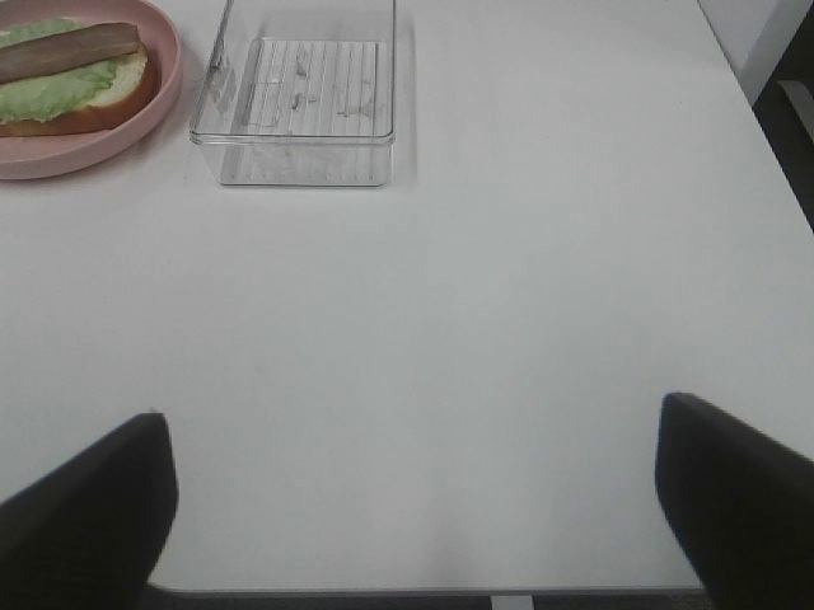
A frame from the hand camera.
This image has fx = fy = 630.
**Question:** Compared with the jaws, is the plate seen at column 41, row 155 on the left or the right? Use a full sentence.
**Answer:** To bring the tool in line with the plate, nudge it left.

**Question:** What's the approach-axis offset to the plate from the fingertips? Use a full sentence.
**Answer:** Only counting the approach direction, the plate is forward of the fingertip plane by 13.0 inches.

